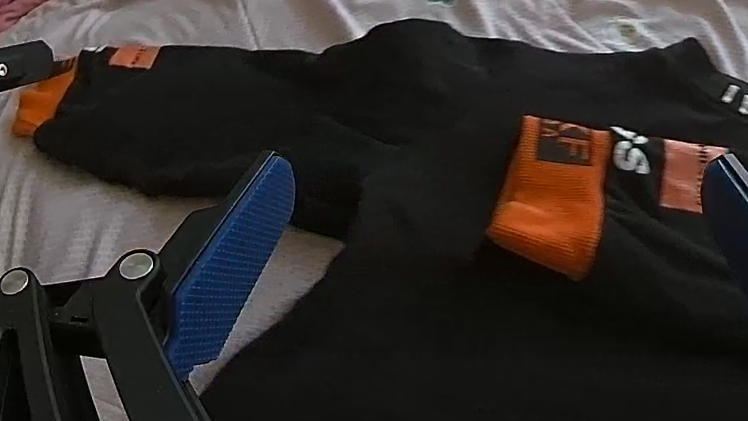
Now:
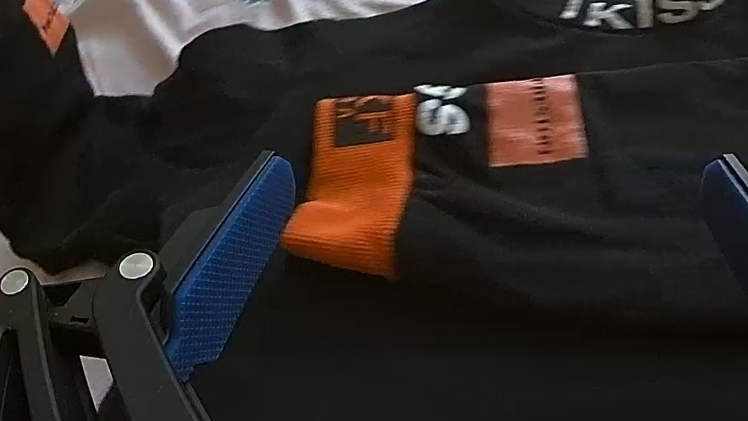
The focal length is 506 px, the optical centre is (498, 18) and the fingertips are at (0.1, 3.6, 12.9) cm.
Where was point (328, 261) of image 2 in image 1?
[528, 256]
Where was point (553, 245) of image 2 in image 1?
[709, 274]
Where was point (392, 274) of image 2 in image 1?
[579, 275]
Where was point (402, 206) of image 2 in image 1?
[599, 222]
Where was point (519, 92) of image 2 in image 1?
[689, 152]
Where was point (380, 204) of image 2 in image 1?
[580, 216]
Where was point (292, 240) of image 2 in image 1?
[500, 231]
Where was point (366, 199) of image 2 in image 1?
[564, 209]
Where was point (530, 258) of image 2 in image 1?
[694, 281]
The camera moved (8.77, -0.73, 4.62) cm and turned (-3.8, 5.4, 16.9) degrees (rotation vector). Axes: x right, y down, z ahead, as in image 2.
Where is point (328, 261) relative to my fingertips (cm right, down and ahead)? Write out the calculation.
In image 1: (528, 256)
Lens distortion: too large to triangulate
Depth: about 17.3 cm
Right of the camera: about -6.6 cm
Down from the camera: about 9.5 cm
Offset = (right, down, depth) - fingertips = (-6.6, 9.5, 17.3) - (0.1, 3.6, 12.9) = (-6.7, 5.9, 4.4) cm
Would the fingertips close on that exact spot? no
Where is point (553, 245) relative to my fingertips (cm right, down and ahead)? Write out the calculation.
In image 1: (709, 274)
Lens distortion: too large to triangulate
Depth: about 16.9 cm
Right of the camera: about 2.0 cm
Down from the camera: about 8.2 cm
Offset = (right, down, depth) - fingertips = (2.0, 8.2, 16.9) - (0.1, 3.6, 12.9) = (1.9, 4.6, 4.0) cm
Would the fingertips close on that exact spot? no
